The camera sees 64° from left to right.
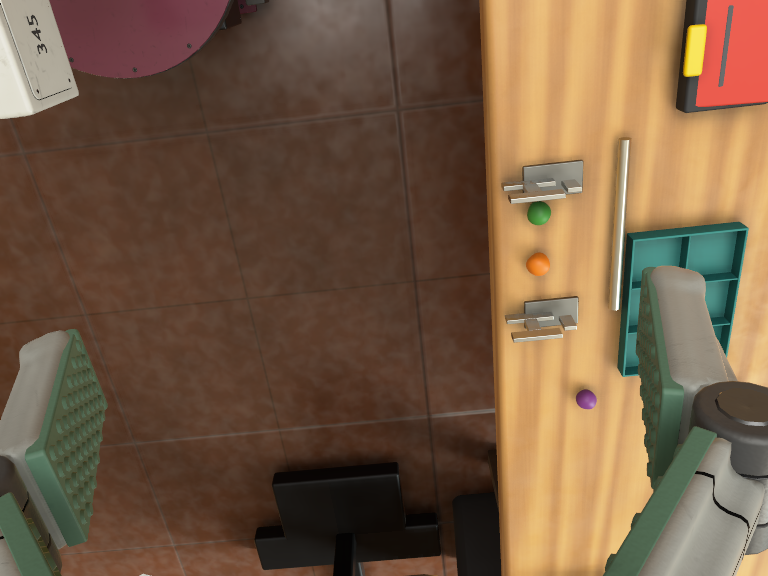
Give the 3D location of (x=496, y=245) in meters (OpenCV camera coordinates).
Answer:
(0.140, -0.053, 0.769)

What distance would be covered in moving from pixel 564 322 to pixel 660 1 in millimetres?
371

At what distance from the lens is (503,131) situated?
0.701 metres

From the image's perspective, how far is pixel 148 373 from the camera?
1.770m

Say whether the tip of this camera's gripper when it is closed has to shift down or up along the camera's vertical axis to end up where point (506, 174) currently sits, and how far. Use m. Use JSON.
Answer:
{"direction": "up", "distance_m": 0.146}

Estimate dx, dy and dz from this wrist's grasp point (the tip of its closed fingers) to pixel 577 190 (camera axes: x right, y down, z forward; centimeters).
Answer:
(22.1, -12.1, 52.8)

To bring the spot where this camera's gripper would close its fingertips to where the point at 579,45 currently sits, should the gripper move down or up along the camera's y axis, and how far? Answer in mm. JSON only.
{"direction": "up", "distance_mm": 272}

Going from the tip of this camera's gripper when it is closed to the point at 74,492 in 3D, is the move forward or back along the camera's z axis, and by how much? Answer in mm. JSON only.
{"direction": "back", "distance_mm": 35}

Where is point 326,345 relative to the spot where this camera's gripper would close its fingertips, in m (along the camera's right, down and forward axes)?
(-0.155, 0.148, 1.571)

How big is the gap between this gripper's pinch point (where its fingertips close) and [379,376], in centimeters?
163.7

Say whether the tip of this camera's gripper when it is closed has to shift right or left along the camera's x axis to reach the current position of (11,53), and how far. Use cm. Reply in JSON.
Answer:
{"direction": "left", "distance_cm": 31.5}

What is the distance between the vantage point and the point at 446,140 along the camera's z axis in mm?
1467

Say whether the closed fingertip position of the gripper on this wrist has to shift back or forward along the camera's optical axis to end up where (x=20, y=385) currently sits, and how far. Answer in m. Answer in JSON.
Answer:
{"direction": "back", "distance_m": 0.024}

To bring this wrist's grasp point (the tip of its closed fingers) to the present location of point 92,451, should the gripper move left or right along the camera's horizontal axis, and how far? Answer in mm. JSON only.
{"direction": "left", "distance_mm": 61}

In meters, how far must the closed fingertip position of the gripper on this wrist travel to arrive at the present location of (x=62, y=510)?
0.074

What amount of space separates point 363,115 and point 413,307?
52.7cm

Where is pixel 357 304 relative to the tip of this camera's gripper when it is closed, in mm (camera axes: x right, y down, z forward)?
(-66, 32, 1511)

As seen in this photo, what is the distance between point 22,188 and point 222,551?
1329 millimetres

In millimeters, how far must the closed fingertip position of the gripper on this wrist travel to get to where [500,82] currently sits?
587

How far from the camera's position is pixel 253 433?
1871mm
